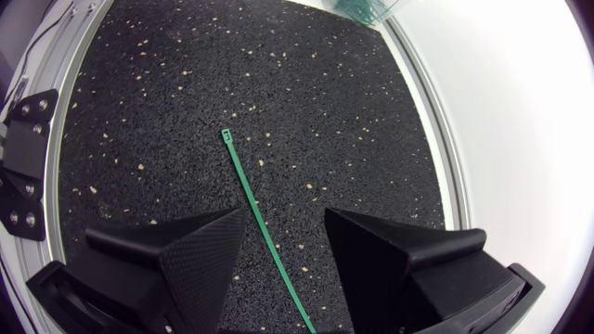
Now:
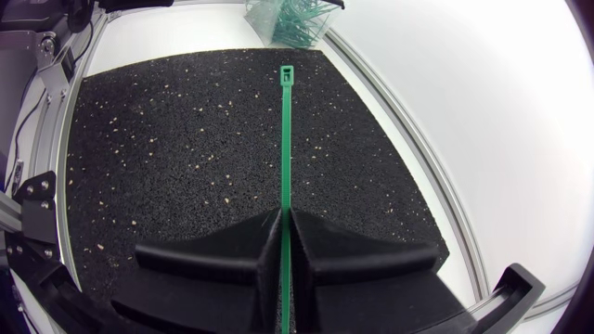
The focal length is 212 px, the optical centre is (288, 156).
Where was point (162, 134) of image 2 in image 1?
[199, 69]
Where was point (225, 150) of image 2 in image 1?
[270, 104]
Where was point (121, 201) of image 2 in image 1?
[130, 138]
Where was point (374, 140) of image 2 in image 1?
[415, 139]
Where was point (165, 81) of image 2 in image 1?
[214, 13]
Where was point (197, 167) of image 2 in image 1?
[234, 115]
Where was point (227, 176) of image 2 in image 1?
[267, 135]
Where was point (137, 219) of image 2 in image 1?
[146, 163]
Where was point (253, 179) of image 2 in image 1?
[296, 145]
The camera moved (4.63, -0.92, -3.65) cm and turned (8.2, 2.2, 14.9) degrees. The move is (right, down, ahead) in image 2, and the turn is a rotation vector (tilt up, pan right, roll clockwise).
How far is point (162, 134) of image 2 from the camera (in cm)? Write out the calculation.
In image 1: (199, 69)
Lens distortion: too large to triangulate
Depth ≈ 26.1 cm
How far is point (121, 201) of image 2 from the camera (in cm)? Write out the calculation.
In image 1: (130, 138)
Lens distortion: too large to triangulate
Depth ≈ 19.7 cm
